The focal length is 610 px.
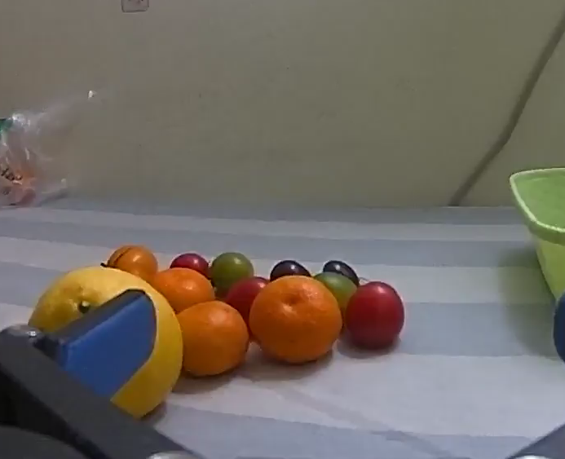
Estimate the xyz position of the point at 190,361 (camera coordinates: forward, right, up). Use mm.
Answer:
(235, -37, -52)

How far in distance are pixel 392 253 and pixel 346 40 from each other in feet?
0.830

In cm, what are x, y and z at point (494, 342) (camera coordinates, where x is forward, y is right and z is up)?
(23.4, 8.5, -4.8)

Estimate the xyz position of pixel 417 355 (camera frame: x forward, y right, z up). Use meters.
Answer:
(0.235, 0.053, -0.051)

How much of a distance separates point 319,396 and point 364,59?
1.211ft

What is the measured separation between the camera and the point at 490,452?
174 millimetres

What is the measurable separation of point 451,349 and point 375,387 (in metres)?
0.038

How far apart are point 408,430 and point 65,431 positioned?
5.77 inches

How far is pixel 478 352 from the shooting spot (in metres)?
0.230

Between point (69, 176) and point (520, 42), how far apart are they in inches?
20.04

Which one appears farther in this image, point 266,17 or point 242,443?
point 266,17

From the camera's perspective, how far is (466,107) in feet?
1.636

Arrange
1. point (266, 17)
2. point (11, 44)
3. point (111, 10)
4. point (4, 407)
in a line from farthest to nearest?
point (11, 44) → point (111, 10) → point (266, 17) → point (4, 407)

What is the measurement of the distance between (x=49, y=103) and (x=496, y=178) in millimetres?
492

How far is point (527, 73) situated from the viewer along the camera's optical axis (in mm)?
468

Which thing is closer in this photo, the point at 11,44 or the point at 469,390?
the point at 469,390

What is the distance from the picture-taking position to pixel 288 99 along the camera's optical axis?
558 millimetres

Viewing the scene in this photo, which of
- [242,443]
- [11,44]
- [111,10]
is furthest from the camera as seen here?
[11,44]

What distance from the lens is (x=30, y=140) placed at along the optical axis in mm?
648

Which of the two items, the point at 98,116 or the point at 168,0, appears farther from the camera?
the point at 98,116

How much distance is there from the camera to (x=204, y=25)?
0.560m

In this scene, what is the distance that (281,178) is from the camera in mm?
591

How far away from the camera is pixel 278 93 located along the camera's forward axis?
558mm
